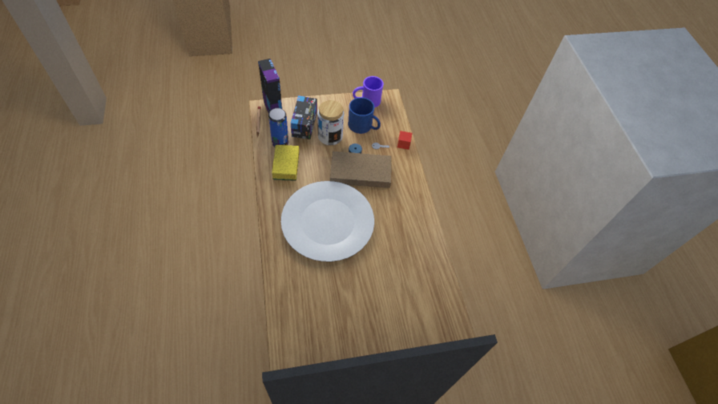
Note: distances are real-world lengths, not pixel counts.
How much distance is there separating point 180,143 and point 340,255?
164.9cm

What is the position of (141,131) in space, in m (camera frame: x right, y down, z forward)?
(-1.190, -0.388, 2.629)

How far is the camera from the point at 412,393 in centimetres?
149.0

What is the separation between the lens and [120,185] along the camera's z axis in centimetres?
243.1

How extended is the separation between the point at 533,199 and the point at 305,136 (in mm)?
1245

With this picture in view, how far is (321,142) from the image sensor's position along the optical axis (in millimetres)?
1533

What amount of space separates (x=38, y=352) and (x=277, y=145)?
55.62 inches

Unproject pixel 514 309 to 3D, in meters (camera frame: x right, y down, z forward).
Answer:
(0.714, 0.493, 2.213)

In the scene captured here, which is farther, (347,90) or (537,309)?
(347,90)

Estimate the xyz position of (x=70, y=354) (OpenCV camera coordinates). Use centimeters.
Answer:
(-118.6, 62.6, 197.3)

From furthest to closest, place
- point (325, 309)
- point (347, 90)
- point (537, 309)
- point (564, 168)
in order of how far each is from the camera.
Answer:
point (347, 90)
point (537, 309)
point (564, 168)
point (325, 309)

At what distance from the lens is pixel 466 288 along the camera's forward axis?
2252mm

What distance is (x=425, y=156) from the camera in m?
2.667

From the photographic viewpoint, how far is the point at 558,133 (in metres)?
2.003

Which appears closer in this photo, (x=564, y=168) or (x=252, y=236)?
(x=564, y=168)

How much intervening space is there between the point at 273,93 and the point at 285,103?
0.147 metres

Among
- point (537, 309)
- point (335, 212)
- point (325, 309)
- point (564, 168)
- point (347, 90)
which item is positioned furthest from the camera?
point (347, 90)

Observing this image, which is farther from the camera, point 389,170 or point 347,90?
point 347,90

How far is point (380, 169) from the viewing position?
57.47 inches

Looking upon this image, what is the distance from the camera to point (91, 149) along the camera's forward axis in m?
2.540

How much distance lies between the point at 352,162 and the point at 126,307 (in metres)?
1.312

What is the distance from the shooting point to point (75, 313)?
6.775 feet

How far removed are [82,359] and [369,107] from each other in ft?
5.111
